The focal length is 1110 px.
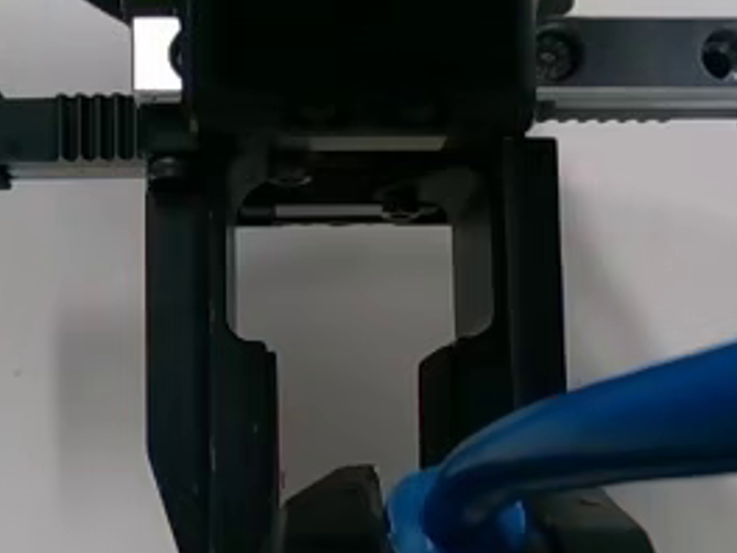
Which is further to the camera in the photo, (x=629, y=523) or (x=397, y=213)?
(x=397, y=213)

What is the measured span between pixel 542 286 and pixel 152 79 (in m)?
0.051

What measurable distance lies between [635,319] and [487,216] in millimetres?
77

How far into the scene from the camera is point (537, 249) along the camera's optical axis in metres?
0.132

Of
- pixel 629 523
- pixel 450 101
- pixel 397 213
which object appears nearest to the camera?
pixel 629 523

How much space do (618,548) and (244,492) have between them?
0.059 m

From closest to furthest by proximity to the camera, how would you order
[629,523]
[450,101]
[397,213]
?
1. [629,523]
2. [450,101]
3. [397,213]

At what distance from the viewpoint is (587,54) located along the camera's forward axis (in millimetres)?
131

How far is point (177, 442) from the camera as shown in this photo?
129 millimetres

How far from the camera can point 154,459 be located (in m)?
0.129

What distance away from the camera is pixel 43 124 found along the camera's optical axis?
0.454ft

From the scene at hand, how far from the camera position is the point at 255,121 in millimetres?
113

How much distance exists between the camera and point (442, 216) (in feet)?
0.513

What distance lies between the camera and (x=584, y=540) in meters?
0.075

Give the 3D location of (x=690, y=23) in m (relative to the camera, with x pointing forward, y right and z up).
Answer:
(0.133, 0.037, 0.029)

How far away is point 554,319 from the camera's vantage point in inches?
5.21

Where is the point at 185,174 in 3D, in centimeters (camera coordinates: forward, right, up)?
(12.9, -2.1, 1.1)

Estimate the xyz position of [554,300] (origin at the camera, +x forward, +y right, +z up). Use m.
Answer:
(0.135, 0.023, -0.003)

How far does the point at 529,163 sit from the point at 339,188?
2.6 centimetres

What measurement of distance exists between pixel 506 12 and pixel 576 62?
21 millimetres

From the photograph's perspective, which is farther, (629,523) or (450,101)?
(450,101)
